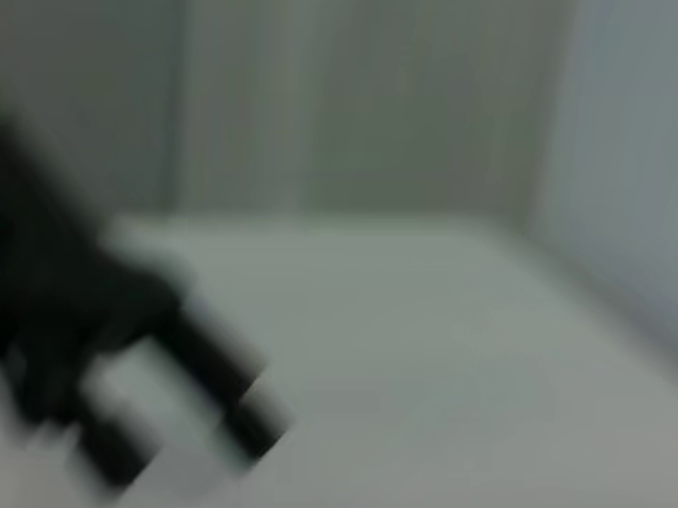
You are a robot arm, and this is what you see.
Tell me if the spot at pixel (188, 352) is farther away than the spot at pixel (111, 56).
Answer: nope
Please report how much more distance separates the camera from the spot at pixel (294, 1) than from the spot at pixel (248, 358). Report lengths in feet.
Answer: 2.9
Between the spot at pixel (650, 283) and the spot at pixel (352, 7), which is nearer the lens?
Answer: spot at pixel (650, 283)
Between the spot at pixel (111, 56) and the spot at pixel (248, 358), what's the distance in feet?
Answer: 4.6
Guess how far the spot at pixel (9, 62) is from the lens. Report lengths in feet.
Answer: 6.4
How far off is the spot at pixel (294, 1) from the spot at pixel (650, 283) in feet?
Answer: 2.7
